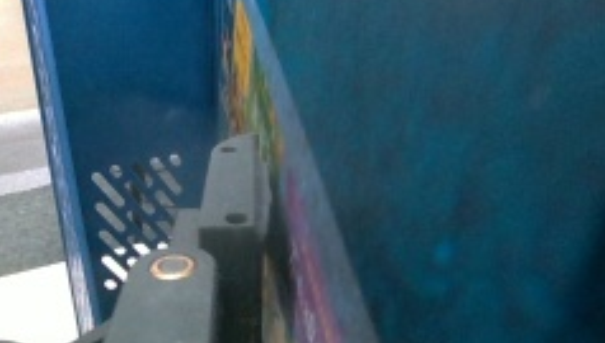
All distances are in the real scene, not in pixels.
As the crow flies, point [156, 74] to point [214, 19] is 0.04 m.
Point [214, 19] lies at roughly 0.26 m from the camera.
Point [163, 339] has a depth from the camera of 0.07 m.
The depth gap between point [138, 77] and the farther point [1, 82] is 1.07 m.
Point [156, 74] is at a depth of 0.26 m.
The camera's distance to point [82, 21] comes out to 0.23 m.
